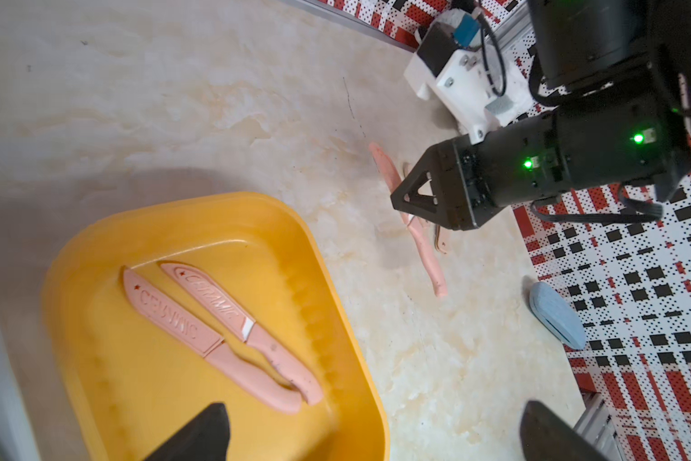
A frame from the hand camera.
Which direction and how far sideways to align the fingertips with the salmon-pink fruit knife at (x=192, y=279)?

Estimate: 150 mm left.

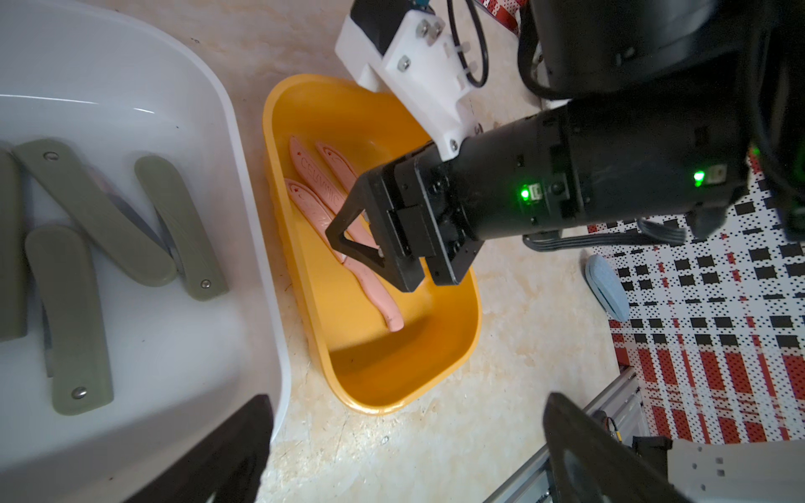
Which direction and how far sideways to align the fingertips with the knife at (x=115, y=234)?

Estimate: 182 mm left.

